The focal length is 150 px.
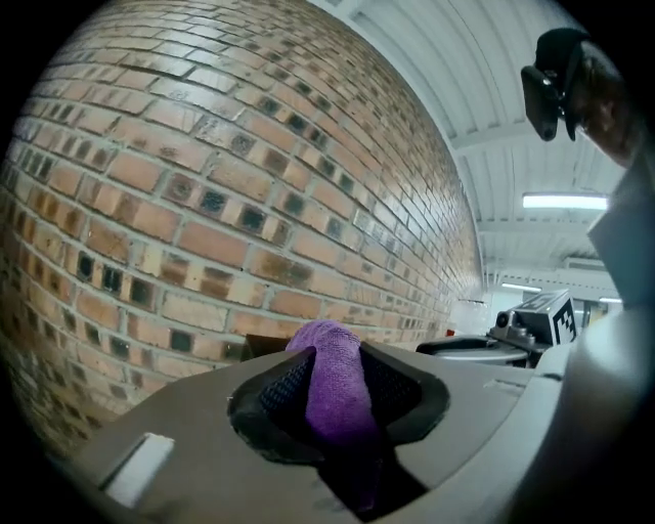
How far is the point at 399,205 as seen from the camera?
1.629 feet

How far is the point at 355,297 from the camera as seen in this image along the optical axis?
406 mm

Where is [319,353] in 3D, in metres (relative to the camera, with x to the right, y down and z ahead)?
(-0.008, 0.059, 0.092)

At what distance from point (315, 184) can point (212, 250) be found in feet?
0.786

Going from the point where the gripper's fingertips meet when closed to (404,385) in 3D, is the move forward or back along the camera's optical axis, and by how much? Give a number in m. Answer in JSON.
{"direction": "back", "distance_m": 0.058}

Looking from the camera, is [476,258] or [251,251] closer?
[251,251]

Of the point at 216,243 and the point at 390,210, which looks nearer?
the point at 216,243

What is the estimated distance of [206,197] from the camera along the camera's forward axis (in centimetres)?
20.1

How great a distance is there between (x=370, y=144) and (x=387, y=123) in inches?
7.55

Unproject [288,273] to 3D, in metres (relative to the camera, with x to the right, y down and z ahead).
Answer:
(-0.086, 0.021, 0.296)

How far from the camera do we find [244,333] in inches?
9.95

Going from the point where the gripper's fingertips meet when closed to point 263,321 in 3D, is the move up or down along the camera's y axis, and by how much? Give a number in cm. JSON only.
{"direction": "down", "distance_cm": 6.1}

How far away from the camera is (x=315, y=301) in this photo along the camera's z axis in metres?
0.337

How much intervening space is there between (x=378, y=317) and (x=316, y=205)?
0.385 m

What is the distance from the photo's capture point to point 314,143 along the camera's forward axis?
0.986 ft

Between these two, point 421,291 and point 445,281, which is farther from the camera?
point 445,281

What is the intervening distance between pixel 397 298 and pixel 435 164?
82.0cm

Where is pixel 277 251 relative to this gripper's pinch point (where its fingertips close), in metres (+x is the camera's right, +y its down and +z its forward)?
(-0.110, -0.075, 0.171)

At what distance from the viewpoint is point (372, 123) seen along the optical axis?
40.0 centimetres

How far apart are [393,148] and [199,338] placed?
2.502 ft

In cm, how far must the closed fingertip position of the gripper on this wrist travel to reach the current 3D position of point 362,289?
31.9

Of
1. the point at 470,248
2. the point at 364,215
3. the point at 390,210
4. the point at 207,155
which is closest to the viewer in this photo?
the point at 207,155

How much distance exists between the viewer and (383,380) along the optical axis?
67 mm

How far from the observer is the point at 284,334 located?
0.299m

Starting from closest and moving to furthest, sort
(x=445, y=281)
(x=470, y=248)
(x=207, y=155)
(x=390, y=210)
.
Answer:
(x=207, y=155) < (x=390, y=210) < (x=445, y=281) < (x=470, y=248)

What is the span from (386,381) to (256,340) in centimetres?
24.3

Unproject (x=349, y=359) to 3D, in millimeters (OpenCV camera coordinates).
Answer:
(11, 60, 87)
